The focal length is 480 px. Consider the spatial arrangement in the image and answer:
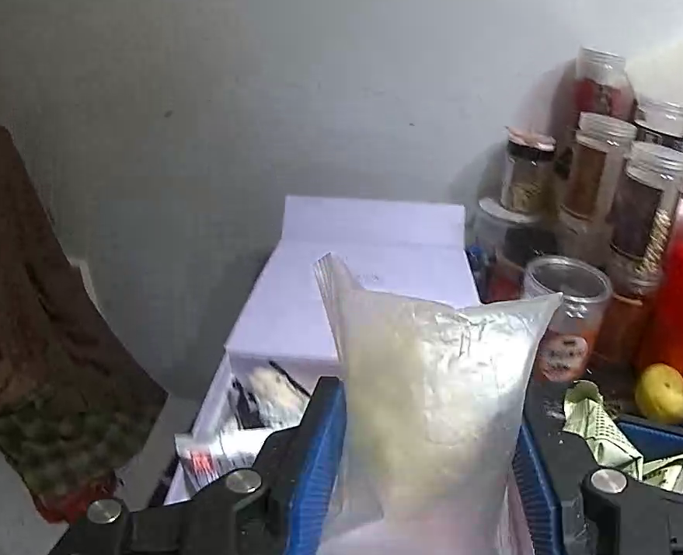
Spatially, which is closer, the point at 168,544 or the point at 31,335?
the point at 168,544

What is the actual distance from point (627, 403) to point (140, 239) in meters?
0.734

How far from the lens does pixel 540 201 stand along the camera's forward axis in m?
0.522

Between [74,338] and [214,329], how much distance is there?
0.264 m

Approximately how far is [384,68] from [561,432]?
1.748 feet

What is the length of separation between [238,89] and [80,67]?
294 mm

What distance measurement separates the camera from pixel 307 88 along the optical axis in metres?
0.572

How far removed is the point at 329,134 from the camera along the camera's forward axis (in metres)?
0.595

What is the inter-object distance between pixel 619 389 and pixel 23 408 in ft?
2.646

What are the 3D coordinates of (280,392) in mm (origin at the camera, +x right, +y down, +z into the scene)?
(-46, 84, 343)

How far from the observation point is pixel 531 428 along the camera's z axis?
9.1 centimetres

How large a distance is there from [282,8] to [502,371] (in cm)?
56.3

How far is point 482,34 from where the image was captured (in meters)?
0.490

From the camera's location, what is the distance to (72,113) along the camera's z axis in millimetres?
663

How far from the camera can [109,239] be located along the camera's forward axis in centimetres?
76.5

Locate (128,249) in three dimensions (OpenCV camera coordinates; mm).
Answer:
(-369, -45, 765)

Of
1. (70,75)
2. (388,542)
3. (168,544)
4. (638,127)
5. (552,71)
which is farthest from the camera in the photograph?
(70,75)

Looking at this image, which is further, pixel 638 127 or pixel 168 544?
pixel 638 127

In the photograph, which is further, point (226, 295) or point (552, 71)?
point (226, 295)

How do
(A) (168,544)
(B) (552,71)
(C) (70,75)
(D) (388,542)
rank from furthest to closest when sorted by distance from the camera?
(C) (70,75)
(B) (552,71)
(D) (388,542)
(A) (168,544)

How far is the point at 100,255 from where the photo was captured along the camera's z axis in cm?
78.8

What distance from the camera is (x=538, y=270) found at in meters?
0.418

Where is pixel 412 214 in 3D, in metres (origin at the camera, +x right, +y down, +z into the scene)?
(0.086, -0.076, 0.571)
